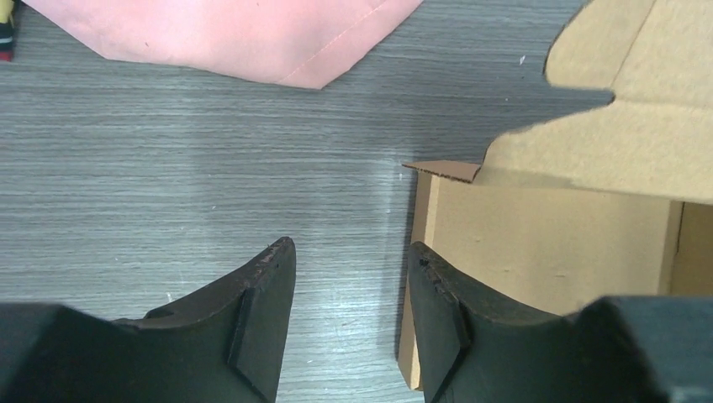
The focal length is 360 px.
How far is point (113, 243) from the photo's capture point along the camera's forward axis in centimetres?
21.5

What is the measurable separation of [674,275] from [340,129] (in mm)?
259

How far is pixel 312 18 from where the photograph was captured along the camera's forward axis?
0.665 feet

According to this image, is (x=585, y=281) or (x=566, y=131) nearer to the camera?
(x=566, y=131)

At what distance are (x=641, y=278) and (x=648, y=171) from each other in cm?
21.7

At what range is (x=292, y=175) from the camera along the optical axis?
22.5cm

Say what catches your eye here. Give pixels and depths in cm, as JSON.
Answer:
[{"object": "box wall", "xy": [458, 231], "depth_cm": 23.8}]

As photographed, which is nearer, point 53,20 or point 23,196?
point 53,20

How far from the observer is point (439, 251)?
238 mm

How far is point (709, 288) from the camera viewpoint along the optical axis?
238mm

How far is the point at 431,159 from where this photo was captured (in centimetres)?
23.4

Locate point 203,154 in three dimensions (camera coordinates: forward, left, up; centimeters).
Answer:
(21.8, 9.2, 3.0)

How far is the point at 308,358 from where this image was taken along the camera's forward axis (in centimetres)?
23.4

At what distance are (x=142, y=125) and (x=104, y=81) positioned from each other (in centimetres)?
3.2

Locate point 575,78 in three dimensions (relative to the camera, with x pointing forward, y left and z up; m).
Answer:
(0.083, -0.050, 0.029)

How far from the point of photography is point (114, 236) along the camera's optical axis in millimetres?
215

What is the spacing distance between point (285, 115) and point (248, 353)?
0.17m

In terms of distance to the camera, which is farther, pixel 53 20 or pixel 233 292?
pixel 53 20
